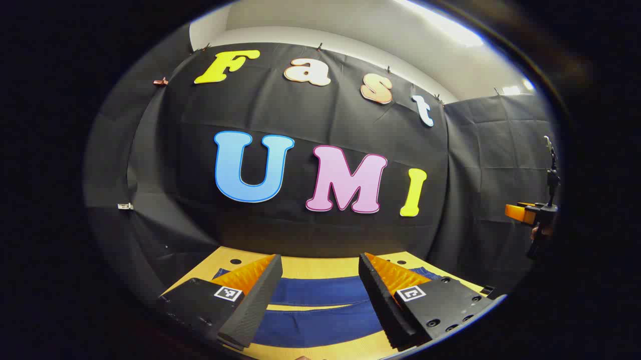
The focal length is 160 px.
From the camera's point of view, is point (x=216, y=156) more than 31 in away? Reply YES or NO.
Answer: NO
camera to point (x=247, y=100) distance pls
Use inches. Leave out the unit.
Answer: 20.4
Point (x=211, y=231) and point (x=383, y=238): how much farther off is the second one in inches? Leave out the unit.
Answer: 4.0
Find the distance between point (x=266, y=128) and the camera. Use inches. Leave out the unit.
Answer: 21.6
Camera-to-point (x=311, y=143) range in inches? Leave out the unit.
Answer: 23.1
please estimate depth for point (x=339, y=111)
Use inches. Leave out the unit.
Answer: 23.3
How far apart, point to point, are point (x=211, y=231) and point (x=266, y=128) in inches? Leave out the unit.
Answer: 22.2
